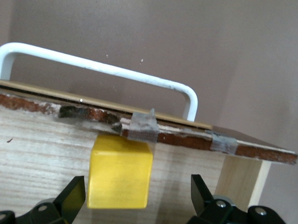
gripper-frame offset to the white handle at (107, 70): Left: 24 millimeters; up: 96 millimeters; back: 4 millimeters
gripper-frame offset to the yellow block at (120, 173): Left: 13 millimeters; up: 15 millimeters; back: 21 millimeters
